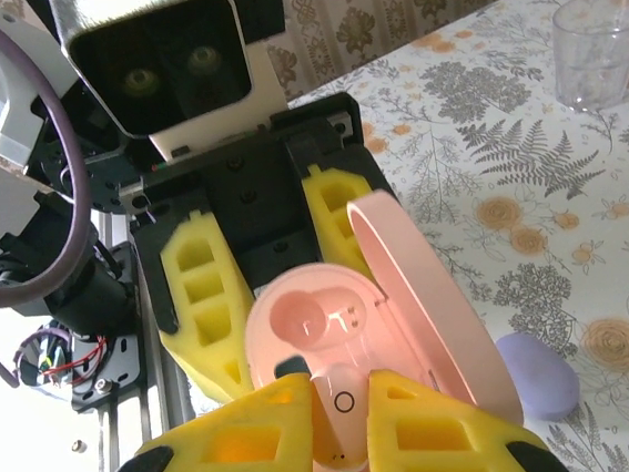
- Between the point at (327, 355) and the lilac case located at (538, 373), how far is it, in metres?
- 0.224 metres
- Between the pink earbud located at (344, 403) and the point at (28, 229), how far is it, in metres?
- 0.355 metres
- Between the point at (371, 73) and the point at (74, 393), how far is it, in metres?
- 0.536 metres
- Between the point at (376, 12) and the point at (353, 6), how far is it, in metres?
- 0.043 metres
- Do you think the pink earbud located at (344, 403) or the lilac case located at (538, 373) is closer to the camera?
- It's the pink earbud.
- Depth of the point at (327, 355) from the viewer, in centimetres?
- Looks like 10.9 centimetres.
